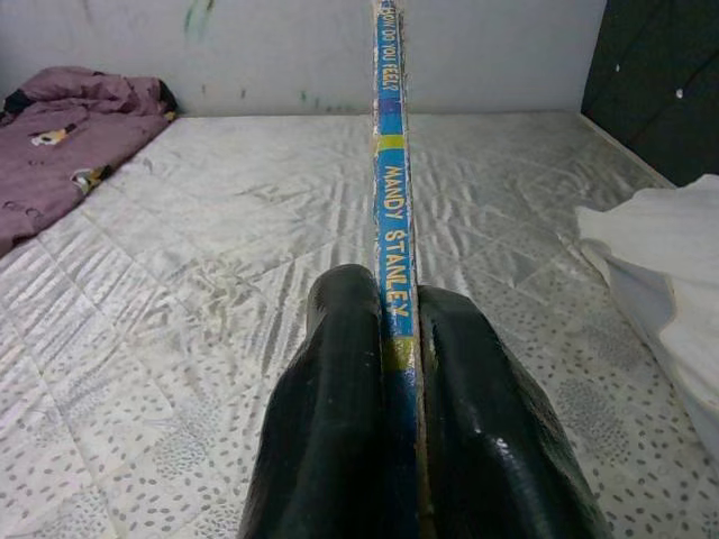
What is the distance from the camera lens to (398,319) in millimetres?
85

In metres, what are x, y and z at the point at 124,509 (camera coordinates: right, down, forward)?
(-0.226, 0.231, 0.436)

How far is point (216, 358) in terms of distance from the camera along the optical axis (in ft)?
1.942

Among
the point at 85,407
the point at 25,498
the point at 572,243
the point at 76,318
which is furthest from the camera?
the point at 572,243

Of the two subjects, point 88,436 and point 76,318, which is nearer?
point 88,436

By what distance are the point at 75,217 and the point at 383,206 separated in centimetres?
100.3

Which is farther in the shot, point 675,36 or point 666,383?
point 675,36

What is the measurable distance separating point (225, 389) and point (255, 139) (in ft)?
2.838

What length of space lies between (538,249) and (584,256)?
74mm

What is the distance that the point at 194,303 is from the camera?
26.91 inches

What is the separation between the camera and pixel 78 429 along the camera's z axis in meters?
0.511

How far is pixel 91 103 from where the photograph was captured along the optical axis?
4.399 feet

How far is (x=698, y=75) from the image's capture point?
0.897 meters

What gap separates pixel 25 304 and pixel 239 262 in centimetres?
32.3

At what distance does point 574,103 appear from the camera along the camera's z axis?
1.370 meters

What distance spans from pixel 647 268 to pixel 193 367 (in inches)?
23.31

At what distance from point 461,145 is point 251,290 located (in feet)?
2.391

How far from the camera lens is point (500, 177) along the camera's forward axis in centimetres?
101.7

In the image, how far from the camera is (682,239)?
57.6 cm

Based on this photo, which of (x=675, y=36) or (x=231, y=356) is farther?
(x=675, y=36)

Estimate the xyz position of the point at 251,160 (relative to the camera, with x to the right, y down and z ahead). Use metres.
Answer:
(-0.271, -0.268, 1.128)

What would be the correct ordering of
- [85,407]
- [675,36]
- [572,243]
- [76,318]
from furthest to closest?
1. [675,36]
2. [572,243]
3. [76,318]
4. [85,407]

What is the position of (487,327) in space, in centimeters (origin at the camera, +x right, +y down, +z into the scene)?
(2.1, 1.0, 7.5)
